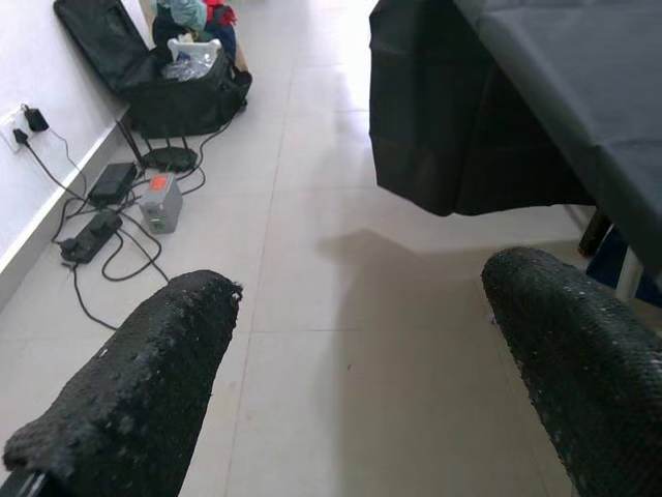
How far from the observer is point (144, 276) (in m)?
1.150

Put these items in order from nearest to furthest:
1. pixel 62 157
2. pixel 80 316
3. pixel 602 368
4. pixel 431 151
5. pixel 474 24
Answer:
pixel 602 368, pixel 474 24, pixel 431 151, pixel 80 316, pixel 62 157

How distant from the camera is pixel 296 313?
40.32 inches

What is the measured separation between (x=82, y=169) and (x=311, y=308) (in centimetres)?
97.8

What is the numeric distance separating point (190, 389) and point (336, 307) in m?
0.962

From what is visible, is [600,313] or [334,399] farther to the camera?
[334,399]

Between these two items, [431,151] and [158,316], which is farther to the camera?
[431,151]

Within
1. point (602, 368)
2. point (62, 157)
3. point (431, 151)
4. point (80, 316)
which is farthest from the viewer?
point (62, 157)

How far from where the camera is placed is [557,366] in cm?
7.5

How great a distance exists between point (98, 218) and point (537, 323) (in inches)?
55.93

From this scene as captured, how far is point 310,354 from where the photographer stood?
3.097ft

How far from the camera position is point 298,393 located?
0.887m

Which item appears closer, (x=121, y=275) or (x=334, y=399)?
(x=334, y=399)

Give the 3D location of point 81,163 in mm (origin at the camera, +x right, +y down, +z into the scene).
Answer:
(-849, -307, 1435)

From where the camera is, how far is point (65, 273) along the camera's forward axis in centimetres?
118.6

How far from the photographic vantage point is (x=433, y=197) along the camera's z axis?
0.896 meters

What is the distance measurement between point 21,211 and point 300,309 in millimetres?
844

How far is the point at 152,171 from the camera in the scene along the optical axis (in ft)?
4.960

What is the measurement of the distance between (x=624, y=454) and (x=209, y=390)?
0.237 ft

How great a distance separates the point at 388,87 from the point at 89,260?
3.161 feet

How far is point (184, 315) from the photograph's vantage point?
0.076m

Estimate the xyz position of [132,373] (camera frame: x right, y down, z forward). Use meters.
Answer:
(-0.029, 0.017, 0.062)

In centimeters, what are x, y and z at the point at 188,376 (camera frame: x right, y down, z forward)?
(-2.5, 2.2, 7.5)
